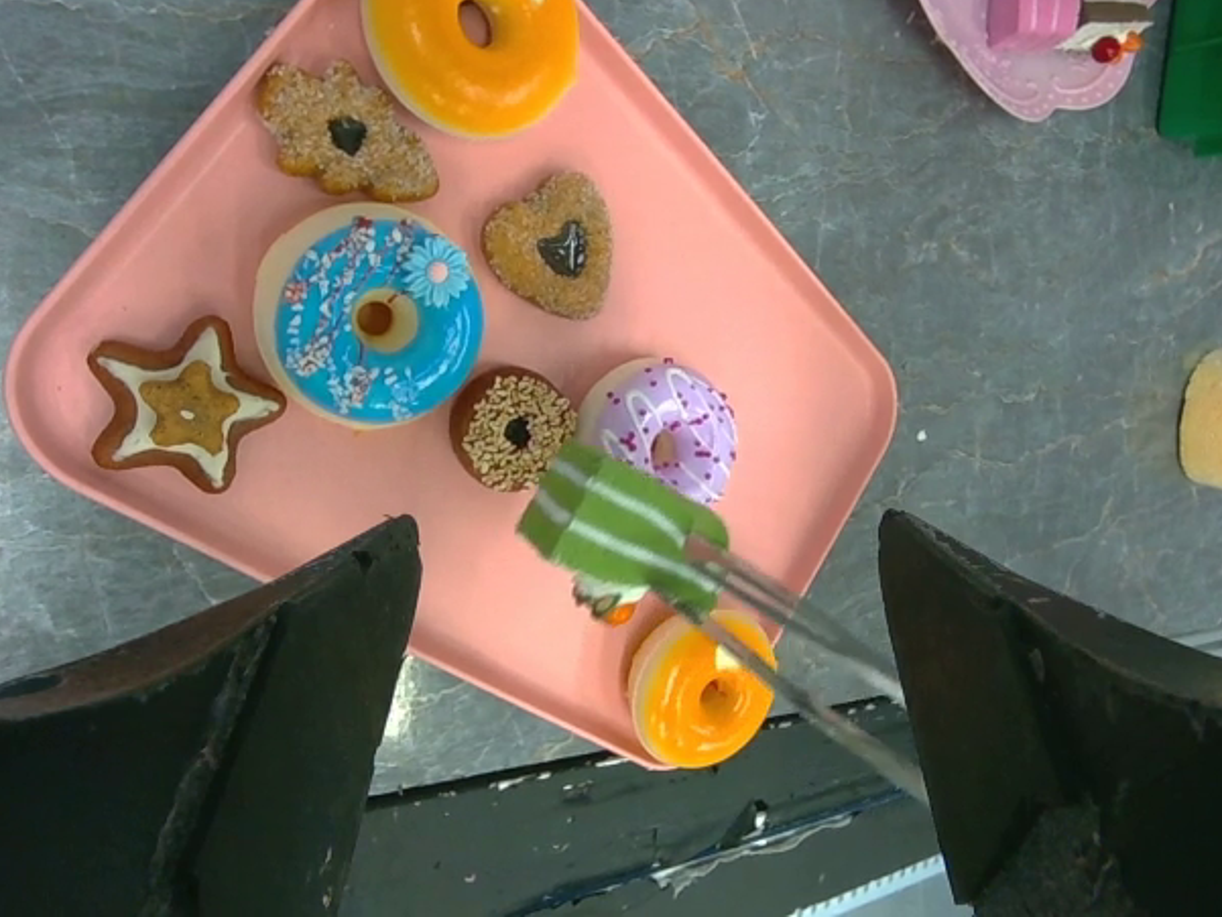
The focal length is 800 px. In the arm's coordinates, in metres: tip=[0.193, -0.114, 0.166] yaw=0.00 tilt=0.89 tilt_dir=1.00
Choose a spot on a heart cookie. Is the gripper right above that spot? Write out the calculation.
Heart cookie: at (547, 245)
Where the gripper would land: (405, 432)
Gap right in the picture ~ 0.051 m
Gap up in the picture ~ 0.064 m
Picture right, in the arm's axes = (cos(yaw), sin(yaw)) = (cos(0.00), sin(0.00)) = (1.000, 0.000)
Picture up, in the arm's axes = (-sin(yaw), cos(yaw)) = (0.000, 1.000)
Move = gap right * picture right + gap up * picture up = 0.051 * (1.000, 0.000) + 0.064 * (0.000, 1.000) = (0.051, 0.064) m
Target = tip + move = (0.193, -0.114) + (0.051, 0.064) = (0.244, -0.050) m
Distance to move = sqrt(0.051**2 + 0.064**2) = 0.082 m
Lined up (within 0.02 m)? 0.082 >= 0.02, so no
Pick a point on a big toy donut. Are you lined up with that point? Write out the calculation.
Big toy donut: at (478, 84)
Where the gripper would land: (405, 432)
Gap right in the picture ~ 0.018 m
Gap up in the picture ~ 0.110 m
Picture right, in the arm's axes = (cos(yaw), sin(yaw)) = (cos(0.00), sin(0.00)) = (1.000, 0.000)
Picture up, in the arm's axes = (-sin(yaw), cos(yaw)) = (0.000, 1.000)
Move = gap right * picture right + gap up * picture up = 0.018 * (1.000, 0.000) + 0.110 * (0.000, 1.000) = (0.018, 0.110) m
Target = tip + move = (0.193, -0.114) + (0.018, 0.110) = (0.211, -0.004) m
Distance to move = sqrt(0.018**2 + 0.110**2) = 0.111 m
Lined up (within 0.02 m)? 0.111 >= 0.02, so no
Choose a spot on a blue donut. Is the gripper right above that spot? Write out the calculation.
Blue donut: at (367, 379)
Where the gripper would land: (405, 432)
Gap right in the picture ~ -0.019 m
Gap up in the picture ~ 0.021 m
Picture right, in the arm's axes = (cos(yaw), sin(yaw)) = (cos(0.00), sin(0.00)) = (1.000, 0.000)
Picture up, in the arm's axes = (-sin(yaw), cos(yaw)) = (0.000, 1.000)
Move = gap right * picture right + gap up * picture up = -0.019 * (1.000, 0.000) + 0.021 * (0.000, 1.000) = (-0.019, 0.021) m
Target = tip + move = (0.193, -0.114) + (-0.019, 0.021) = (0.174, -0.093) m
Distance to move = sqrt((-0.019)**2 + 0.021**2) = 0.028 m
Lined up (within 0.02 m)? 0.028 >= 0.02, so no
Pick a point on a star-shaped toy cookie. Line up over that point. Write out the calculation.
Star-shaped toy cookie: at (186, 399)
Where the gripper would land: (405, 432)
Gap right in the picture ~ -0.066 m
Gap up in the picture ~ 0.017 m
Picture right, in the arm's axes = (cos(yaw), sin(yaw)) = (cos(0.00), sin(0.00)) = (1.000, 0.000)
Picture up, in the arm's axes = (-sin(yaw), cos(yaw)) = (0.000, 1.000)
Move = gap right * picture right + gap up * picture up = -0.066 * (1.000, 0.000) + 0.017 * (0.000, 1.000) = (-0.066, 0.017) m
Target = tip + move = (0.193, -0.114) + (-0.066, 0.017) = (0.127, -0.097) m
Distance to move = sqrt((-0.066)**2 + 0.017**2) = 0.068 m
Lined up to begin with (within 0.02 m)? 0.068 >= 0.02, so no
